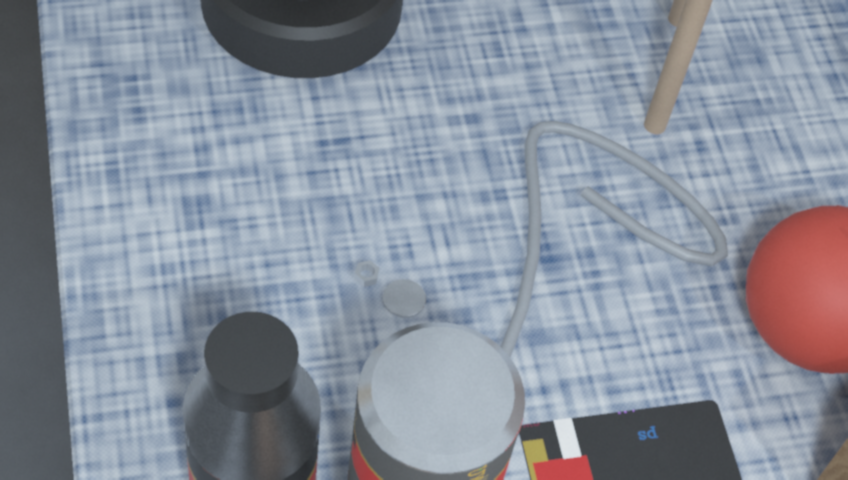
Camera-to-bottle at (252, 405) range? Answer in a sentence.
The depth is 47.6 centimeters.
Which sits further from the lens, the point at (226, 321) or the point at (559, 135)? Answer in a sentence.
It would be the point at (559, 135).
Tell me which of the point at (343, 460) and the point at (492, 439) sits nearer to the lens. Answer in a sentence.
That would be the point at (492, 439).
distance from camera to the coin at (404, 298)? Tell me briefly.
Approximately 64.0 centimeters.
